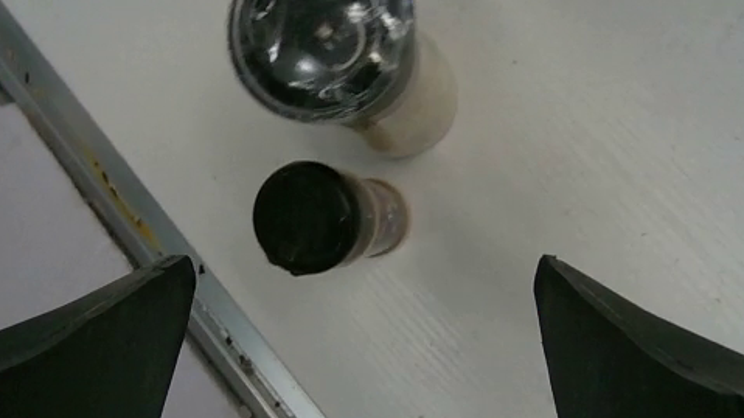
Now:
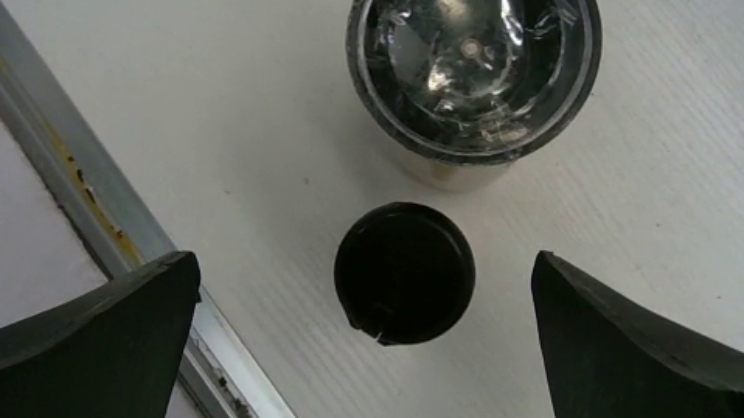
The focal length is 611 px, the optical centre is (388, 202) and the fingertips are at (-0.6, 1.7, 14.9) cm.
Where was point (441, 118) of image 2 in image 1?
[307, 88]
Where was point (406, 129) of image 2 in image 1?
[279, 103]
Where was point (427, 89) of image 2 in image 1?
[298, 69]
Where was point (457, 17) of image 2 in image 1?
[305, 10]
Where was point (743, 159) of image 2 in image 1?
[655, 105]
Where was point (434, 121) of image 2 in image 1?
[302, 92]
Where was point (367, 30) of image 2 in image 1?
[240, 31]
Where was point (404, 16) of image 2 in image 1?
[262, 15]
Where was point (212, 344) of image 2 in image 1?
[217, 310]
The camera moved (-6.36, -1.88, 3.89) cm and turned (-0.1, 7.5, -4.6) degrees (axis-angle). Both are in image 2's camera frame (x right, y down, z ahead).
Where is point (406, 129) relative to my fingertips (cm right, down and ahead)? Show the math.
Match in image 1: (279, 103)
Lens distortion: small
With the camera's turn undone = (279, 103) rotated by (0.1, -7.5, 4.6) degrees = (203, 87)
Disparity in x = 203 - 406 = -203 px
Pixels from centre = 203 - 388 = -185 px
Depth = (focal length · move right - pixels from centre · move ahead) / disparity = (611 · (-6.36) - (-185) · 3.89) / (-203) = (-3885.96 - (-719.65)) / (-203) = -3166.31 / (-203) = 15.6 cm
Right of the camera = (x - centre x) · depth / focal length = (406 - 388) · 15.6 / 611 = 0.5 cm
Down from the camera = (y - centre y) · depth / focal length = (129 - 202) · 15.6 / 611 = -1.9 cm
Offset = (right, down, depth) - fingertips = (0.5, -1.9, 15.6) - (-0.6, 1.7, 14.9) = (1.1, -3.6, 0.7) cm
Between the fingers? no
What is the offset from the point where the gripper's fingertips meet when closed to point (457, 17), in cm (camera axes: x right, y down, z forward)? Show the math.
Match in image 1: (305, 10)
Lens distortion: small
With the camera's turn undone = (305, 10) rotated by (0.1, -7.5, 4.6) degrees = (238, -5)
Disparity in x = 238 - 457 = -219 px
Pixels from centre = 238 - 388 = -150 px
Depth = (focal length · move right - pixels from centre · move ahead) / disparity = (611 · (-6.36) - (-150) · 3.89) / (-219) = (-3885.96 - (-583.5)) / (-219) = -3302.46 / (-219) = 15.1 cm
Right of the camera = (x - centre x) · depth / focal length = (457 - 388) · 15.1 / 611 = 1.7 cm
Down from the camera = (y - centre y) · depth / focal length = (17 - 202) · 15.1 / 611 = -4.6 cm
Offset = (right, down, depth) - fingertips = (1.7, -4.6, 15.1) - (-0.6, 1.7, 14.9) = (2.3, -6.3, 0.2) cm
Between the fingers? no
